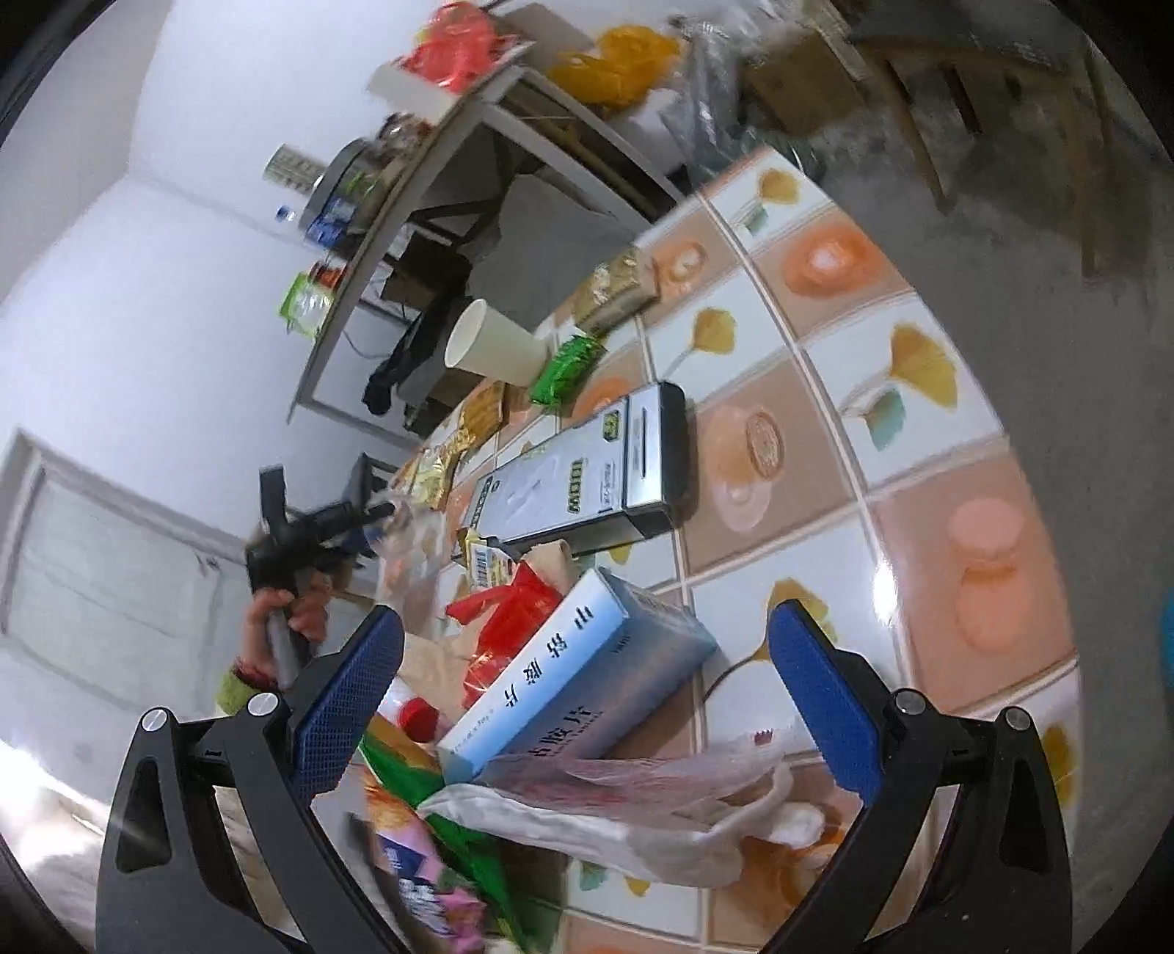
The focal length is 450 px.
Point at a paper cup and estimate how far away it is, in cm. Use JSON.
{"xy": [486, 343], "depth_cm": 38.8}
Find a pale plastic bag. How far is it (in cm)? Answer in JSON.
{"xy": [637, 826], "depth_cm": 11.4}
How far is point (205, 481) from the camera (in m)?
1.35
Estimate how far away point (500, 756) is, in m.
0.16
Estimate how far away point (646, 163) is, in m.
1.08
